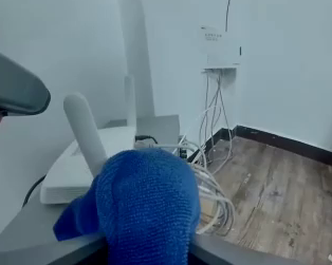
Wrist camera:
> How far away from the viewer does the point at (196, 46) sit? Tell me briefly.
That's 26.6 in.
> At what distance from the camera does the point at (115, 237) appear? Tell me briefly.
Approximately 2.6 in.
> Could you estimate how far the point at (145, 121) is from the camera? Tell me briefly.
I'd estimate 17.4 in.
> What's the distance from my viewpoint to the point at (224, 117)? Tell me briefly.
39.4 in or so.
